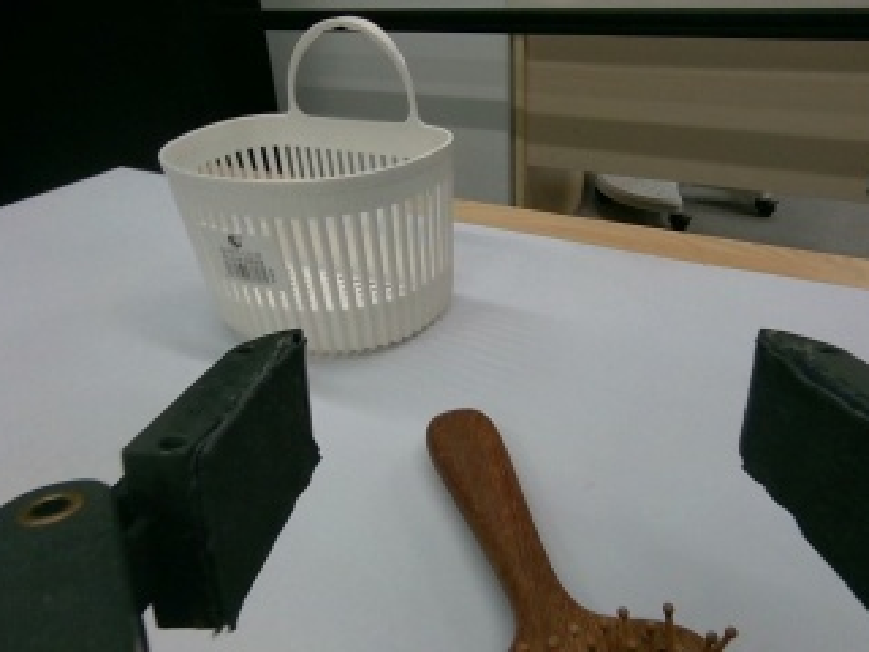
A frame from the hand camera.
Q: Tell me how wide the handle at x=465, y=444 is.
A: 2.2 centimetres.
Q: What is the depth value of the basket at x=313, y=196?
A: 26.5 centimetres.
